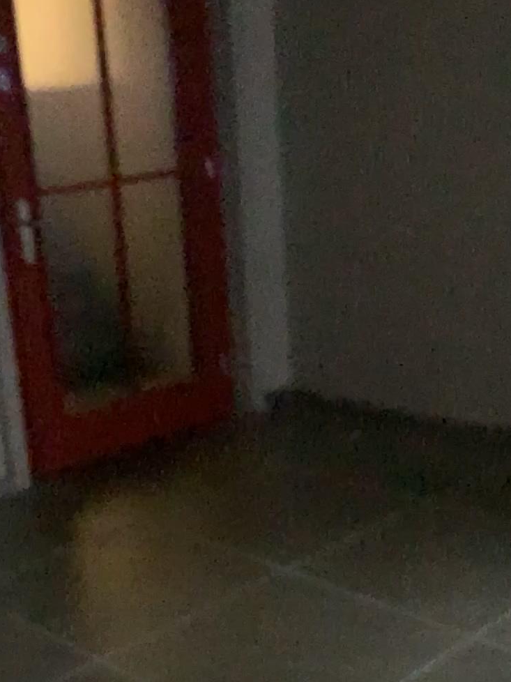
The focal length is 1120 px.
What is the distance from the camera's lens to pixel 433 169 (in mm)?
4496

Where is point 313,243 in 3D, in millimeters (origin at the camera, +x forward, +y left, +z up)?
(5037, -255, 432)

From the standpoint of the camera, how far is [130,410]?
4.68 meters

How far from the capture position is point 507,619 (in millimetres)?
2997

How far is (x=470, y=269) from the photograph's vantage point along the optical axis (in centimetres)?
446

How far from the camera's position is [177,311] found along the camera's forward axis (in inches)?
197

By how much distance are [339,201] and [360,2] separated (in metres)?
0.80

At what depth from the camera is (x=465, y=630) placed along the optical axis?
295 centimetres

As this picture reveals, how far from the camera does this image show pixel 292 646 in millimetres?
2913

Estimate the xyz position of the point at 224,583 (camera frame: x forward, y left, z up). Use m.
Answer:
(3.31, 0.09, -0.72)

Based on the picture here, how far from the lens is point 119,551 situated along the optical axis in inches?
141

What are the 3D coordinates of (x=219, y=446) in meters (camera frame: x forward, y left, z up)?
(4.57, 0.15, -0.43)

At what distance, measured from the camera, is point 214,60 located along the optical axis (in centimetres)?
478
